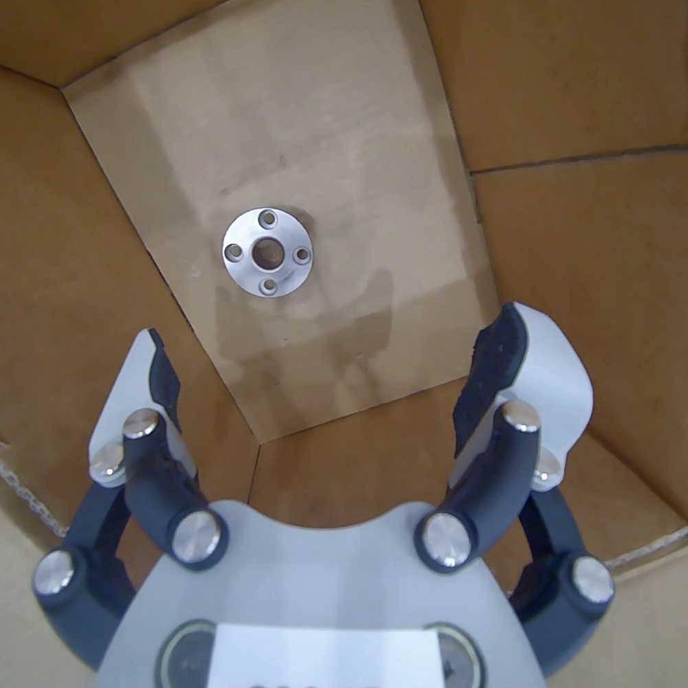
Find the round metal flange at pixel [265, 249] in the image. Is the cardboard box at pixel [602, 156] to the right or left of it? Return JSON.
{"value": "right"}
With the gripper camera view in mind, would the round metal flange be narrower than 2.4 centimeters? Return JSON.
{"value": false}
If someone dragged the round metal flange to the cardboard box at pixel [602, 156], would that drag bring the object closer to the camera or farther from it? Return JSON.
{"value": "closer"}
